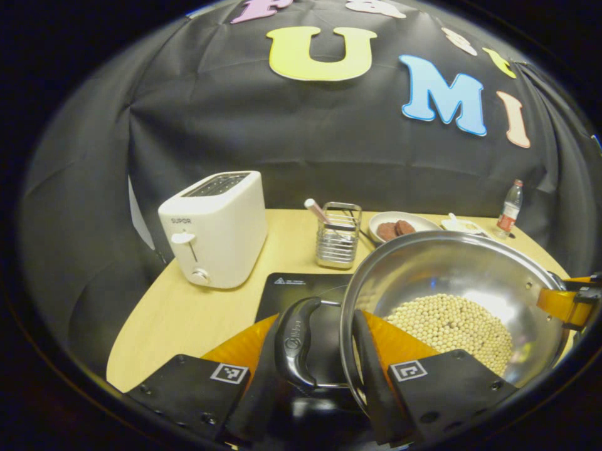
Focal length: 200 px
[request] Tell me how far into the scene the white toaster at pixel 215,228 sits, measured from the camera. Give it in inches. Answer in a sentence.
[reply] The white toaster at pixel 215,228 has a depth from the camera of 10.9 in.
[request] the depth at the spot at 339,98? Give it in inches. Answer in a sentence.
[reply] The spot at 339,98 appears at a camera distance of 18.0 in.
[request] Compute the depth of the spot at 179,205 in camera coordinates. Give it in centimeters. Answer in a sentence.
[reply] The z-distance from the camera to the spot at 179,205 is 26.6 cm.
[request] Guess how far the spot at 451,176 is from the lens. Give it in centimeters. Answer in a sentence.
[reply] The spot at 451,176 sits 51.9 cm from the camera.
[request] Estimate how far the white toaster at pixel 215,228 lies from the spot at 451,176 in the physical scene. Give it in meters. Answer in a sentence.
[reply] From the spot at 451,176 to the white toaster at pixel 215,228 it is 0.703 m.
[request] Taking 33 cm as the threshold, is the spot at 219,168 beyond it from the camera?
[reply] Yes.
